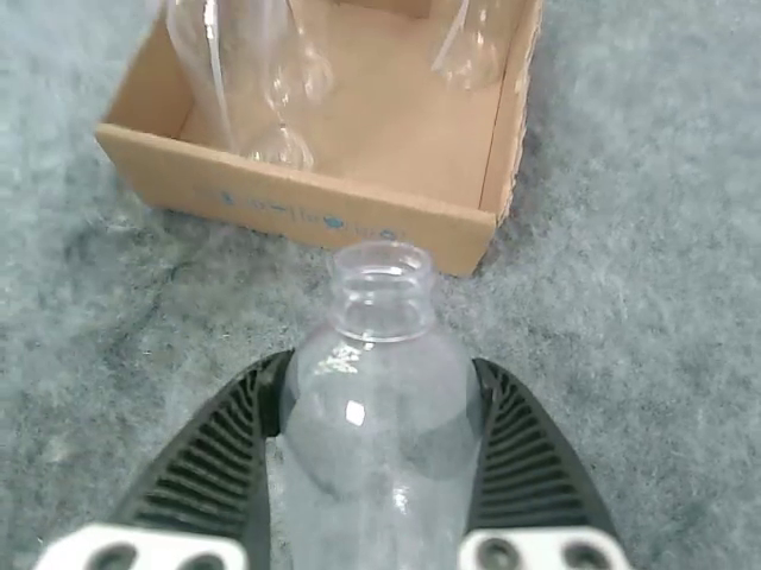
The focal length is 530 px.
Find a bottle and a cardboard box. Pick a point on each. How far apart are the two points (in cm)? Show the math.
Bottle: pixel (382, 416), depth ≈ 11.7 cm
Cardboard box: pixel (419, 157), depth ≈ 25.9 cm
Offset in the image plane ≈ 9.2 cm
Depth offset = 25.9 − 11.7 = 14.2 cm
Total distance = √(offset in the image plane² + depth offset²) = √(9.2² + 14.2²) = 16.9 cm
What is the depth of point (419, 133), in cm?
26.4
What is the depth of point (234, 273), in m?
0.235
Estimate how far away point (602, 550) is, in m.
0.076
